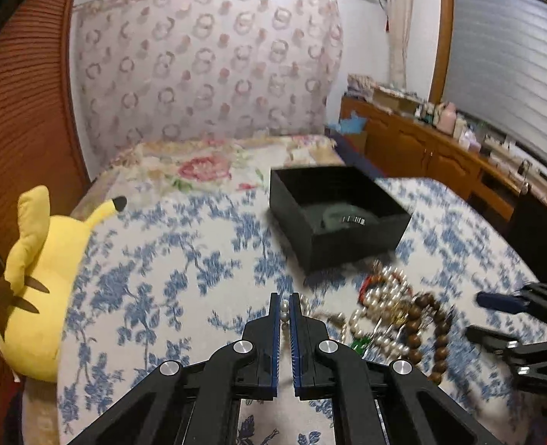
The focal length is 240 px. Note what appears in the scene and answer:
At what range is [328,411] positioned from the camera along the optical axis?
0.421ft

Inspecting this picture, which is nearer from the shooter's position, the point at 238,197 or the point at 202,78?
the point at 238,197

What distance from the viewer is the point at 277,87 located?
6.019ft

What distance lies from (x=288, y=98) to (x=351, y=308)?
2086 millimetres

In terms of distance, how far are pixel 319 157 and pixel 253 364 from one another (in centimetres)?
122.3

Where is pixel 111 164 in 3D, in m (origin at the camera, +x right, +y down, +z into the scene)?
(-0.861, -0.324, 1.020)

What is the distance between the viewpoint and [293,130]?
83.27 inches

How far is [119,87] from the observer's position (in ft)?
4.576

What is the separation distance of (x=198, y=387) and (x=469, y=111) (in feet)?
6.933

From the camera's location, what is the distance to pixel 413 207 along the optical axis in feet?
1.154

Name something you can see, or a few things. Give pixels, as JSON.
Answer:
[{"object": "white pearl necklace", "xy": [284, 313]}, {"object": "yellow plush toy", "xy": [43, 268]}]

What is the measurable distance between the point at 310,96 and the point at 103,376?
7.425 feet

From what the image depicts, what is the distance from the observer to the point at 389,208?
10.47 inches

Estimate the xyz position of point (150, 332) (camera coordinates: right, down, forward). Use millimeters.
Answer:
(-111, 94, 173)

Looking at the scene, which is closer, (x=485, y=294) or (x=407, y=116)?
(x=485, y=294)

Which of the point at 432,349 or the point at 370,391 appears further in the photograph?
the point at 432,349

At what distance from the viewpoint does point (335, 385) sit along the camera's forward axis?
0.061 m

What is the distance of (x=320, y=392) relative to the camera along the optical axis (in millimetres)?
62
